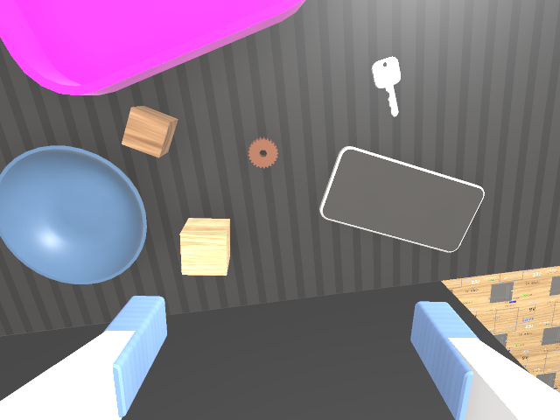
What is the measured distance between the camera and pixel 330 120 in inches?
13.34

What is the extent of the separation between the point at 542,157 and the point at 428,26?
0.182 meters

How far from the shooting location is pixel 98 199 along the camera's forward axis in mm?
346

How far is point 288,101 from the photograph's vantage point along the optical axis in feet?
1.087

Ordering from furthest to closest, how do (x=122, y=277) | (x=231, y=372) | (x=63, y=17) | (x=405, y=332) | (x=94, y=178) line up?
(x=405, y=332), (x=231, y=372), (x=122, y=277), (x=94, y=178), (x=63, y=17)

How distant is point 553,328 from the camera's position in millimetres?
1279

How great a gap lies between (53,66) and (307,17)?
0.226m

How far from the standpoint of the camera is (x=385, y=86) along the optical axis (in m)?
0.329

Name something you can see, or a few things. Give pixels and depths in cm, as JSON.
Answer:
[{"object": "gear", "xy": [265, 157], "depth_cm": 33.5}, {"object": "bowl", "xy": [71, 214], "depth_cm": 34.9}, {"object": "block", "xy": [206, 247], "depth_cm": 32.7}, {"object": "key", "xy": [388, 79], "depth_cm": 32.7}, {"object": "cube", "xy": [149, 130], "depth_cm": 30.0}, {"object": "phone", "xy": [400, 199], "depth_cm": 36.0}]

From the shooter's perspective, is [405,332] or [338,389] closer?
[338,389]

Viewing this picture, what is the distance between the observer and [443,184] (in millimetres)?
357

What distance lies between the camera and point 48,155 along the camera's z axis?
31.0 centimetres

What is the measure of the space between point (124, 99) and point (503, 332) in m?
1.451

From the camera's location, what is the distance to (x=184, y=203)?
357 millimetres

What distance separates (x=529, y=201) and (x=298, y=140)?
260 mm

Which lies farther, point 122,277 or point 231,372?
point 231,372

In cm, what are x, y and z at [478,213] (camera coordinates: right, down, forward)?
(21.4, 0.3, 37.9)

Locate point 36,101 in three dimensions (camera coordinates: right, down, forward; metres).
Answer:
(-0.221, -0.098, 0.319)
